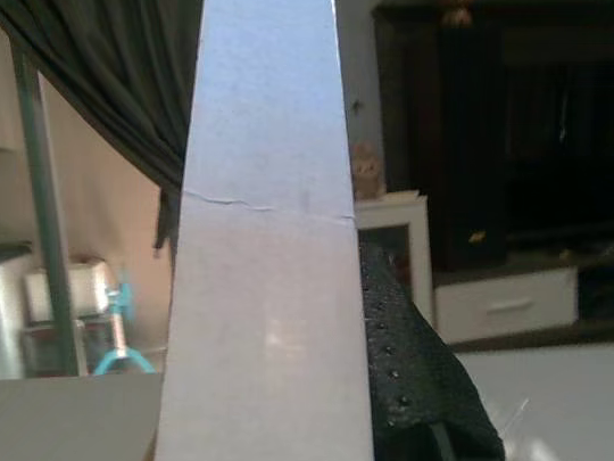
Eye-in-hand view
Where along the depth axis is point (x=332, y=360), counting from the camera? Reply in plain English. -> Point (x=332, y=360) is at a depth of 2.5 in.
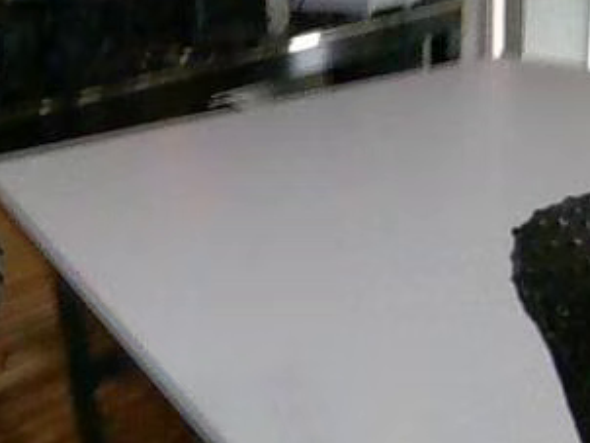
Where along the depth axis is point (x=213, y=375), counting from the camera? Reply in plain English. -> Point (x=213, y=375) is at a depth of 15.1 in.
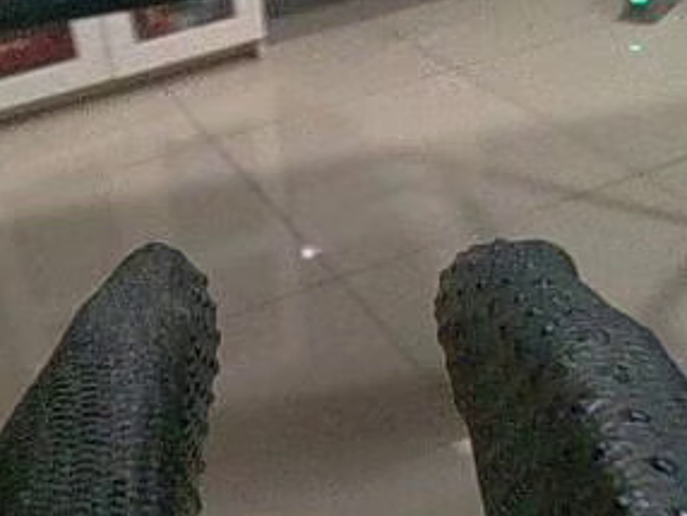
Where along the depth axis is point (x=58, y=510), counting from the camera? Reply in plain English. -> Point (x=58, y=510) is at a depth of 2.4 in.
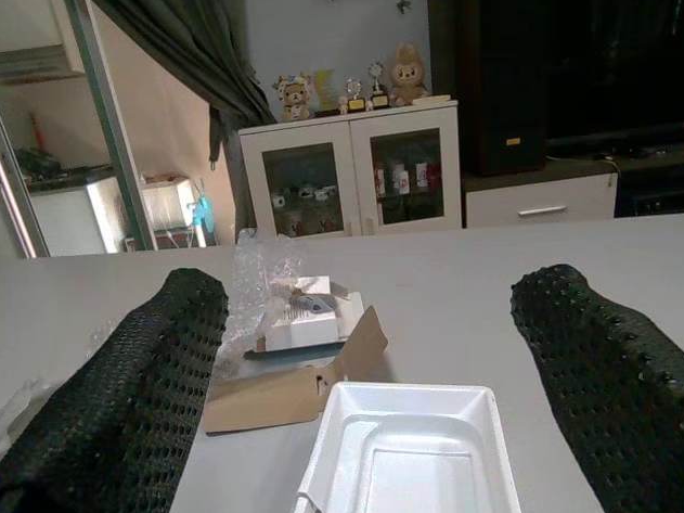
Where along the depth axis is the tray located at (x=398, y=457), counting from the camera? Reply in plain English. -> The tray located at (x=398, y=457) is at a depth of 10.0 in.
